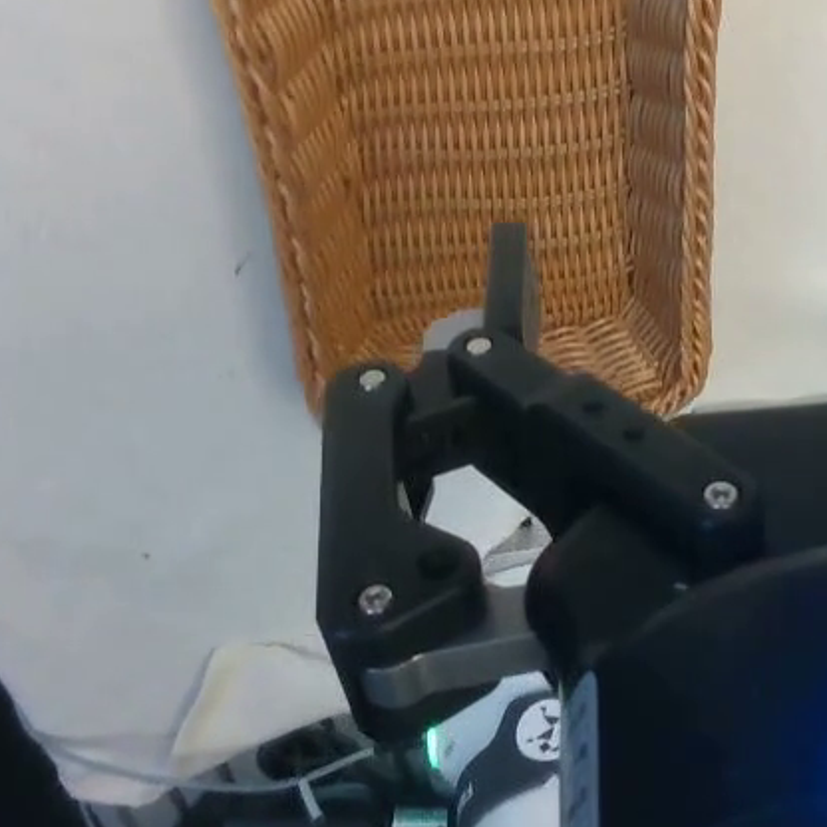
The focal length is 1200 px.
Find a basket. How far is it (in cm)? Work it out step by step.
Pixel: (476, 126)
Endpoints: (259, 158), (710, 158)
Span in pixels = 710 - 259 = 451 px
True span ≈ 18.5 cm
Depth = focal length × true span / span in pixels = 1200 × 18.5 / 451 = 49.2 cm
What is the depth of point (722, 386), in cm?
67.6
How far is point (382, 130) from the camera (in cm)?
53.8
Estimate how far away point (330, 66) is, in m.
0.512
